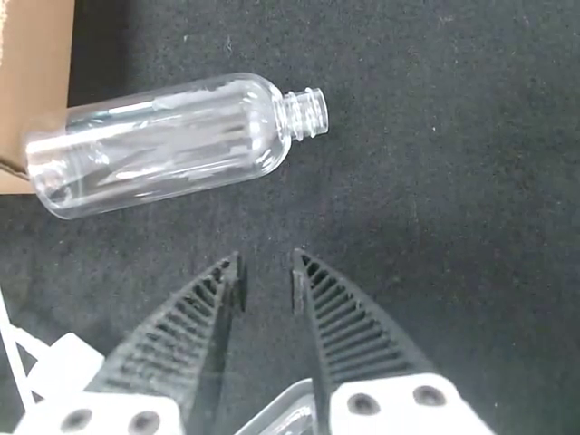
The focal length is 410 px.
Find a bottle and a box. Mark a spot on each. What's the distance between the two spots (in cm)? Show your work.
Bottle: pixel (171, 146), depth ≈ 15.2 cm
Box: pixel (32, 73), depth ≈ 16.4 cm
Gap in the image plane ≈ 6.6 cm
Depth gap = 16.4 - 15.2 = 1.2 cm
Straight-line distance = √(gap in the image plane² + depth gap²) = √(6.6² + 1.2²) = 6.7 cm
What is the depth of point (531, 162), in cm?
18.9
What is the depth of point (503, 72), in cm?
19.8
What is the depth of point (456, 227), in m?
0.18
